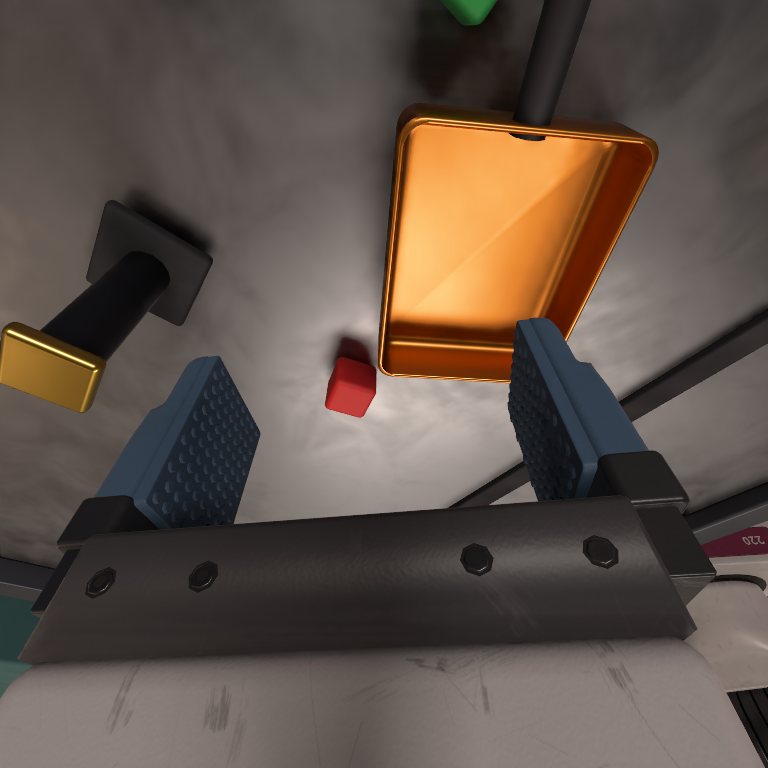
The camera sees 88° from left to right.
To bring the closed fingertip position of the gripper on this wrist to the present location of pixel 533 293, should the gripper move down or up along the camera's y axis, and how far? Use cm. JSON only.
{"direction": "up", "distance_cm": 5.6}

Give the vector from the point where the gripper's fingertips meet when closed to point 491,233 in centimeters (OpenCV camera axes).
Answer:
(6.4, -8.3, 8.7)

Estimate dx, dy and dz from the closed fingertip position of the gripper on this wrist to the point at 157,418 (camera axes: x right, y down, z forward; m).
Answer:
(-0.056, 0.009, -0.028)

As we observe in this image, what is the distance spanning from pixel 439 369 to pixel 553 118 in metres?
0.141

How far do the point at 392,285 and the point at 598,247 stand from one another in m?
0.112

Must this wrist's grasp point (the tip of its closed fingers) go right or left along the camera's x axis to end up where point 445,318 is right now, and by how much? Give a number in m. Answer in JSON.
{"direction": "right", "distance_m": 0.044}

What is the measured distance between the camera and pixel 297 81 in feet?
0.582

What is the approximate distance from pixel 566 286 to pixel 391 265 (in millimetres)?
108

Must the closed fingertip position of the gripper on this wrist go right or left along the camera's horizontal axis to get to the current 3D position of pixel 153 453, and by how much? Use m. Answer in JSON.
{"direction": "left", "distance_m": 0.051}

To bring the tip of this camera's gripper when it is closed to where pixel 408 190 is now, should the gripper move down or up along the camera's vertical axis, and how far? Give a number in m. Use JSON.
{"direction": "up", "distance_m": 0.100}

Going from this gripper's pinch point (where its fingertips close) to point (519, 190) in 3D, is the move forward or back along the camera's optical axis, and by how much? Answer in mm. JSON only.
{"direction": "forward", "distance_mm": 72}

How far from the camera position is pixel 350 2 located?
0.160 metres

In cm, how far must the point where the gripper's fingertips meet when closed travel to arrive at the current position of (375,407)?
18.8

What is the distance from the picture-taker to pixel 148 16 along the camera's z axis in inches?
6.41

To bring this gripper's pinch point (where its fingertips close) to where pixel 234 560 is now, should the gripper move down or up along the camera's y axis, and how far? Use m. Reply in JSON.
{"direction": "down", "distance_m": 0.029}

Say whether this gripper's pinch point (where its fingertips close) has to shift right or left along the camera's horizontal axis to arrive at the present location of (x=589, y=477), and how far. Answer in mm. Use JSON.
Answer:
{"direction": "right", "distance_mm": 45}

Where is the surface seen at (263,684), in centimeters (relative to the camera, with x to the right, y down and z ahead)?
(-1.5, 3.9, 5.0)

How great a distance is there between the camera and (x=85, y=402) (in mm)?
168

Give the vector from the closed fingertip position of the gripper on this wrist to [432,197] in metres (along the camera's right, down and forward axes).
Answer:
(0.029, -0.097, 0.074)

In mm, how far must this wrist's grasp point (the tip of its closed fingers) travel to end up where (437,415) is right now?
202
